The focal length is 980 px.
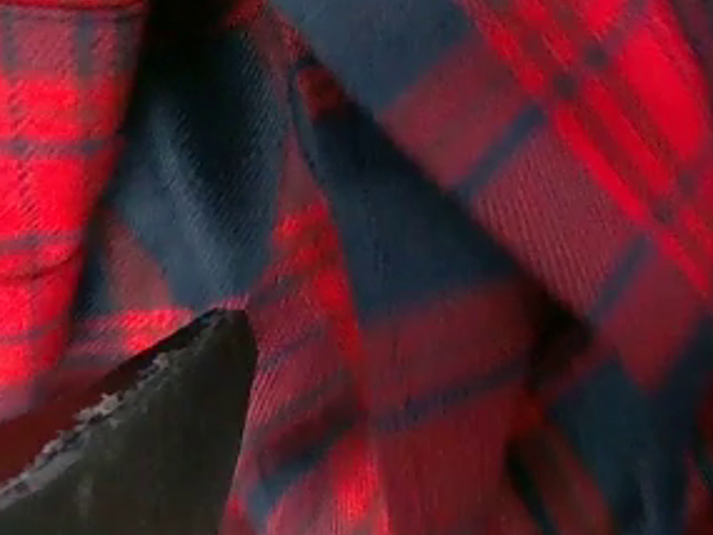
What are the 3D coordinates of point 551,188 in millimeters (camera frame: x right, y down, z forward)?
(24, -10, 119)

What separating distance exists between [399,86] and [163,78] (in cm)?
4.8

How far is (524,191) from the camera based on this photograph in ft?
0.39

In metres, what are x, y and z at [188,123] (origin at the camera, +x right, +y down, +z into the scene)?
(-0.024, -0.022, 0.149)

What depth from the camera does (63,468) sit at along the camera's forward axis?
9.6cm

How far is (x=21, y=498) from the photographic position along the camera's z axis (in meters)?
0.09

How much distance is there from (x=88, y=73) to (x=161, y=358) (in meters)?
0.04

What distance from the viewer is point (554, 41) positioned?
0.11 meters

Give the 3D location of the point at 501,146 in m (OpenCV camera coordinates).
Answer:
(0.017, -0.015, 0.116)

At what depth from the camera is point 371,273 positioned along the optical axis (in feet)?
0.42

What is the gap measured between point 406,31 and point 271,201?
1.82 inches

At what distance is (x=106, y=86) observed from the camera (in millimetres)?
138

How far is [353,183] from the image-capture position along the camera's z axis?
0.13 metres

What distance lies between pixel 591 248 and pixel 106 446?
2.38 inches

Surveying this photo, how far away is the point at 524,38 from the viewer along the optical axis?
111 millimetres

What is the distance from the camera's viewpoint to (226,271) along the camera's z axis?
0.15 m
